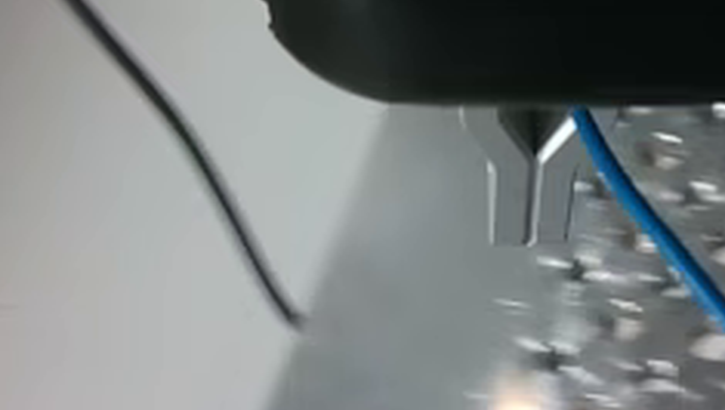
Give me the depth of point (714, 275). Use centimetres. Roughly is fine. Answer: Approximately 19 centimetres
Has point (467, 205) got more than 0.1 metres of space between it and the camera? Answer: Yes
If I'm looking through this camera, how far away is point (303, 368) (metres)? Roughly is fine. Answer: Approximately 0.22 metres
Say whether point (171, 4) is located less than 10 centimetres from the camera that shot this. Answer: No
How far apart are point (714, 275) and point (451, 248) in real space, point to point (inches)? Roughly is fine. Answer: Approximately 2 inches
